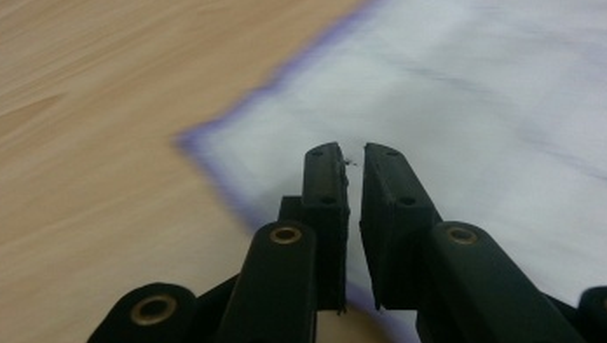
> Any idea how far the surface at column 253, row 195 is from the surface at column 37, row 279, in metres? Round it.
about 0.08 metres
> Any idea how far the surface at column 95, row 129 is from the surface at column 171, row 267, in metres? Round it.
about 0.07 metres
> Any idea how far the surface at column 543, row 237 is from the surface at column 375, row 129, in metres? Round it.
about 0.07 metres
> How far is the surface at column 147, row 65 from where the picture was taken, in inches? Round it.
about 7 inches
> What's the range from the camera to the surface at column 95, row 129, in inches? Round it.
about 6 inches
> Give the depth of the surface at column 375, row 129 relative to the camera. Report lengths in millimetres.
about 144 millimetres
